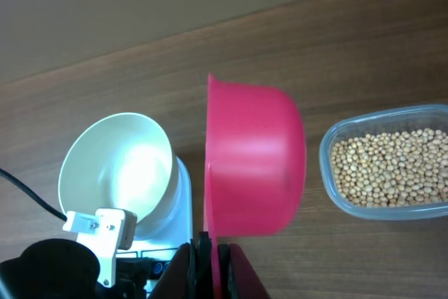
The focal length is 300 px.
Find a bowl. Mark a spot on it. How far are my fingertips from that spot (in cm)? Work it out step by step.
Where the fingertips would meet: at (210, 258), depth ~ 9.5 cm
Bowl: at (445, 118), depth ~ 33.0 cm
Forward = object depth - fingertip depth = 33.0 - 9.5 = 23.5 cm
Right of the fingertips ~ 26.1 cm
Down from the fingertips ~ -6.9 cm
Straight-line distance = sqrt(forward**2 + right**2 + down**2) = sqrt(23.5**2 + 26.1**2 + (-6.9)**2) = 35.8 cm
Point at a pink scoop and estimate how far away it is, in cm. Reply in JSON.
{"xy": [270, 180], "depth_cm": 11.6}
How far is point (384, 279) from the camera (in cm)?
34.1
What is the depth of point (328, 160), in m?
0.343
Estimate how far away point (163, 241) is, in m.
0.413
